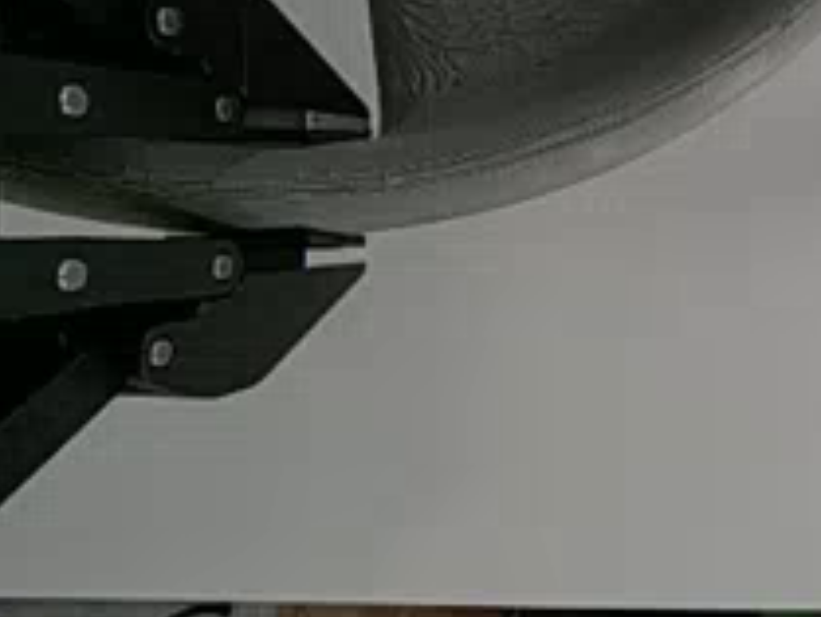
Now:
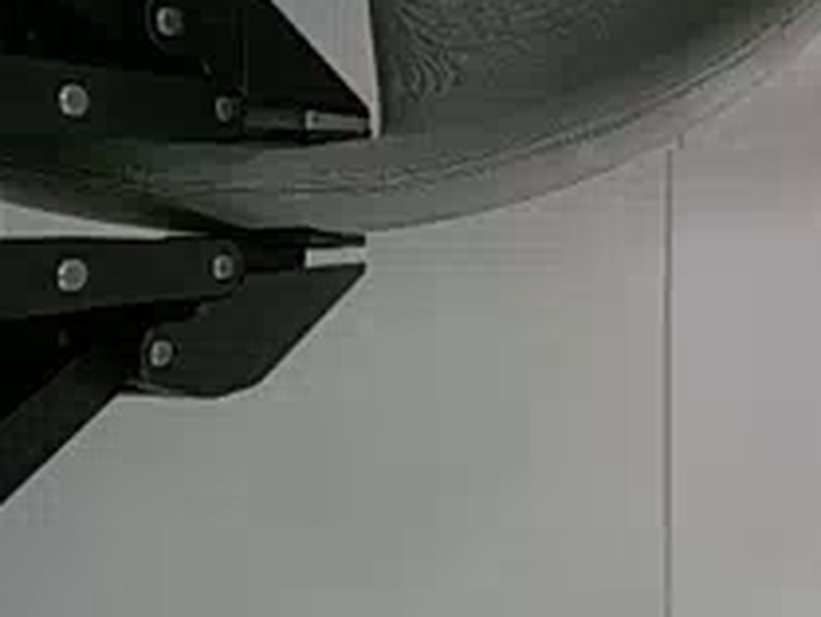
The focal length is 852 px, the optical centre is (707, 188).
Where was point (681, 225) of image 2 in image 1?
out of view
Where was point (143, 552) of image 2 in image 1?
[427, 486]
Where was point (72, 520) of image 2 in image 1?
[362, 458]
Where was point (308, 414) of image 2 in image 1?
[576, 364]
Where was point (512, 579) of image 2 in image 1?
[759, 508]
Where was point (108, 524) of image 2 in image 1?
[395, 461]
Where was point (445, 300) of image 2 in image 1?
[700, 263]
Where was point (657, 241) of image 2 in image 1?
out of view
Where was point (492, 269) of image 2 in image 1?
[743, 235]
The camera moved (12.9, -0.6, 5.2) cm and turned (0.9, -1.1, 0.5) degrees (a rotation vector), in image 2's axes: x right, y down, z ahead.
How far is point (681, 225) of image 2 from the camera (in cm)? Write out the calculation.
Same point in image 1: out of view, so can't triangulate
Estimated depth ≈ 40.0 cm
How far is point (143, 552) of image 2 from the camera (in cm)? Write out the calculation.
Same point in image 1: (427, 486)
Lens distortion: too large to triangulate
Estimated depth ≈ 40.0 cm
